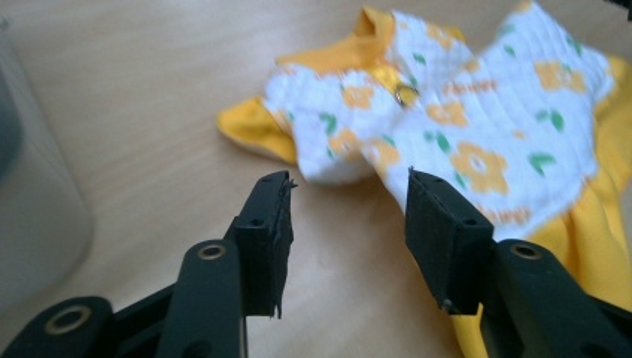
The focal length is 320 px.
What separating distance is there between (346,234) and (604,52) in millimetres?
347

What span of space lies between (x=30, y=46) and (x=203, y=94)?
0.157m

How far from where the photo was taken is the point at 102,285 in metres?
0.167

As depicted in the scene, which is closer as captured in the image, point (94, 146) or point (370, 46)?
point (94, 146)

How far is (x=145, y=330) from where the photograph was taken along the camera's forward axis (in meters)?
0.063

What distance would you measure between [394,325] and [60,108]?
0.268 m

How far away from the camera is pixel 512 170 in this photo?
0.160m

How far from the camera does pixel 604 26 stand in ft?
1.171

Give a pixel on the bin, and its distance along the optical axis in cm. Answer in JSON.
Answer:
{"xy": [38, 217], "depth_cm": 13.9}

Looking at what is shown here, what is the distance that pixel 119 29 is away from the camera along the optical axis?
289 millimetres

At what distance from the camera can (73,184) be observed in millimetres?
194

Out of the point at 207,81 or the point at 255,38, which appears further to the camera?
the point at 255,38

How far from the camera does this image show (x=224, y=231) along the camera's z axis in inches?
7.46

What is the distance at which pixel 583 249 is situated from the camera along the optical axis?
15.8 cm

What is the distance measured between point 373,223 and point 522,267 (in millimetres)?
139

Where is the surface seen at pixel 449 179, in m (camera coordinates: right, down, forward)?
(0.066, 0.000, 0.160)

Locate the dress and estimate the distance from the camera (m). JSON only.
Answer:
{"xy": [461, 126], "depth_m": 0.178}

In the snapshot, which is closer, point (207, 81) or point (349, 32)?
point (207, 81)

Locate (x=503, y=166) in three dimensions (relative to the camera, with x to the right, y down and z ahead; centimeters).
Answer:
(9.4, -0.7, 16.2)
